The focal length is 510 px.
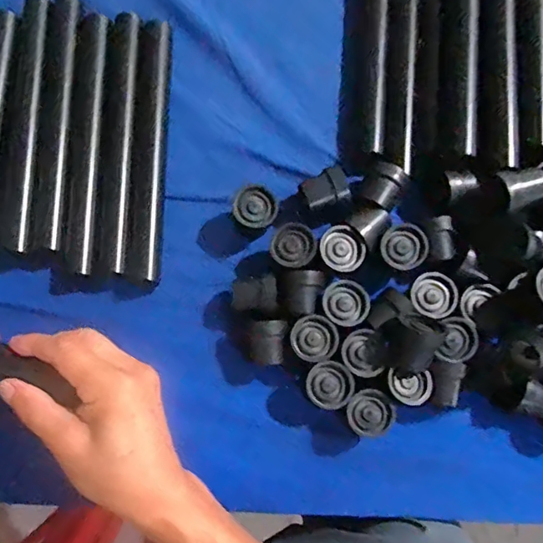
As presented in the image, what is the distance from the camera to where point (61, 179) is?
40.2cm

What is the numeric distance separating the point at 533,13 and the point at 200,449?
1.438ft

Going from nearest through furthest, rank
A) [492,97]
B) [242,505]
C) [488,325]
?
[242,505] < [488,325] < [492,97]

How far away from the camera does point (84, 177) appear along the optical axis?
0.405m

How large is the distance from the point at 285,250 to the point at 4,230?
219 millimetres

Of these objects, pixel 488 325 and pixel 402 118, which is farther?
pixel 402 118

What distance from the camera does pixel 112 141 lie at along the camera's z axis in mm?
416

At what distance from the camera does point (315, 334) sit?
382 mm

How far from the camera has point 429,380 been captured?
1.244 feet

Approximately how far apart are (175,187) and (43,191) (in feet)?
0.340

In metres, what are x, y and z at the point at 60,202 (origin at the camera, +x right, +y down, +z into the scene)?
(-0.168, -0.053, 0.398)

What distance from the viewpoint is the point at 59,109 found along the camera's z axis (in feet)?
1.372

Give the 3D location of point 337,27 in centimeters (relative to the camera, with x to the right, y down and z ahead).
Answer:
(5.4, -20.9, 49.5)

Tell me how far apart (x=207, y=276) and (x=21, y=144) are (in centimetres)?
18.2

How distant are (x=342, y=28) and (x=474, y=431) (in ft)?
1.183

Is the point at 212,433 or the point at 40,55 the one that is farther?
the point at 40,55

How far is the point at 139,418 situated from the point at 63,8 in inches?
13.97

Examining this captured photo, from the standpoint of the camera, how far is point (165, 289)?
0.405 meters

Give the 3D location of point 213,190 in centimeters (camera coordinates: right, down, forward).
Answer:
(-5.1, -6.4, 43.2)

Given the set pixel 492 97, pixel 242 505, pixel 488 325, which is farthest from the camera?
pixel 492 97

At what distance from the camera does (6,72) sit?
1.381 ft

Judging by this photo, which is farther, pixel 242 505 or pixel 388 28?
pixel 388 28

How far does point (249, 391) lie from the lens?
39.2cm
